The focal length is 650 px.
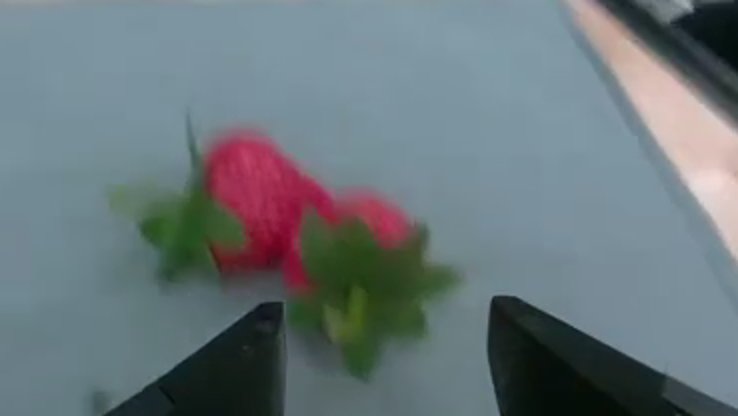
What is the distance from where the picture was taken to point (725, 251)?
0.629ft

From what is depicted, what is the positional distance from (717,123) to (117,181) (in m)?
0.197

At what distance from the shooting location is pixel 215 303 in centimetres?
15.4

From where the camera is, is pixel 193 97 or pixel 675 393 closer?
pixel 675 393

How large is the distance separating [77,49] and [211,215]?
0.087 meters

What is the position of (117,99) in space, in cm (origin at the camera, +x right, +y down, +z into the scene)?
(-7.4, -3.2, 18.6)

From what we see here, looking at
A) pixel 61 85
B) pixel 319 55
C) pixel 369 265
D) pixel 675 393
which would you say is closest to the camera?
pixel 675 393

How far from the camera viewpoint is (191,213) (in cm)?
15.4

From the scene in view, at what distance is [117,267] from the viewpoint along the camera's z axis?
0.508 ft

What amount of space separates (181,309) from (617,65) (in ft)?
0.579

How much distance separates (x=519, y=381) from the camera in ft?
0.306

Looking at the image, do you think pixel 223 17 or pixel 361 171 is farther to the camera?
pixel 223 17

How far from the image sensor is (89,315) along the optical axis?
146 mm

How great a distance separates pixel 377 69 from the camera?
21.3 centimetres

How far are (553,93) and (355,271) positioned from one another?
11.2 cm

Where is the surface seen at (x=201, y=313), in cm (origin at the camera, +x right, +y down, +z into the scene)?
(-4.0, 2.5, 15.2)

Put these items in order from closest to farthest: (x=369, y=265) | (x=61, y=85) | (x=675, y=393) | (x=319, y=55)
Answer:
1. (x=675, y=393)
2. (x=369, y=265)
3. (x=61, y=85)
4. (x=319, y=55)

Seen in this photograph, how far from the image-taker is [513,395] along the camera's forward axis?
9.5 cm

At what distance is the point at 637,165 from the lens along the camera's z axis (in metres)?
0.207

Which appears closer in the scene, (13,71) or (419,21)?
(13,71)

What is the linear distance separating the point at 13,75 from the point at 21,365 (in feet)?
0.306

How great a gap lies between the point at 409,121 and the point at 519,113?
37mm

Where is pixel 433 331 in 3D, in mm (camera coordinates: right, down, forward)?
(15, 30, 160)
